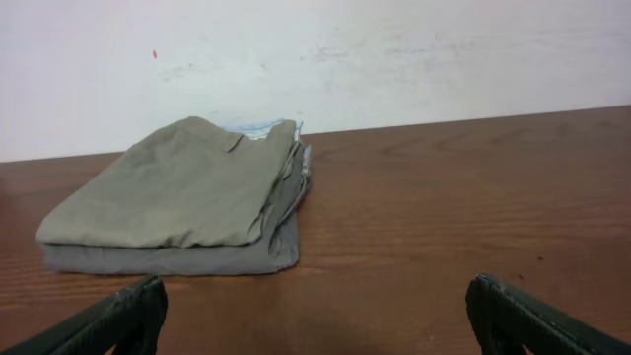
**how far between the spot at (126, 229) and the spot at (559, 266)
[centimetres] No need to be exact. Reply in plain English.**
The estimated distance from the spot at (559, 266) to the spot at (126, 229) is 43 centimetres.

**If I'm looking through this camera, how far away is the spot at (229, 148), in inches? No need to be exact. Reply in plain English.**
From where the picture was taken, the spot at (229, 148) is about 18 inches away.

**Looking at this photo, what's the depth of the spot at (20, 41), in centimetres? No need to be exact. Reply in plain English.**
Measured from the camera, the spot at (20, 41) is 50 centimetres away.

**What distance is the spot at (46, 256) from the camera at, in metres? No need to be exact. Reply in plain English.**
The camera is separated from the spot at (46, 256) by 0.32 metres.

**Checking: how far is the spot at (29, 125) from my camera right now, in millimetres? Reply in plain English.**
The spot at (29, 125) has a depth from the camera of 560 millimetres.

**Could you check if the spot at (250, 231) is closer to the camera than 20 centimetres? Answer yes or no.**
no

